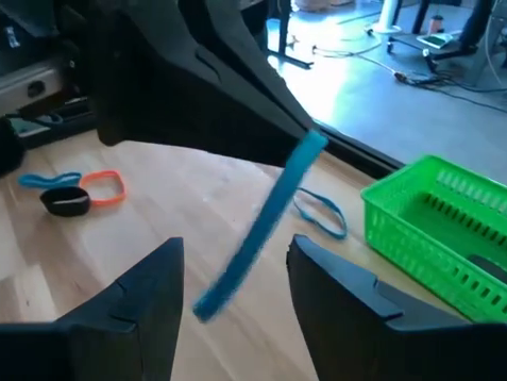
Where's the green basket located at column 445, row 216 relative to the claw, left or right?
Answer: Right.
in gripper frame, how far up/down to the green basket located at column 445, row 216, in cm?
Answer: 8.9 cm down.
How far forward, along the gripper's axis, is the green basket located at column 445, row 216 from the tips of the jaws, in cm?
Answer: 21.8 cm.
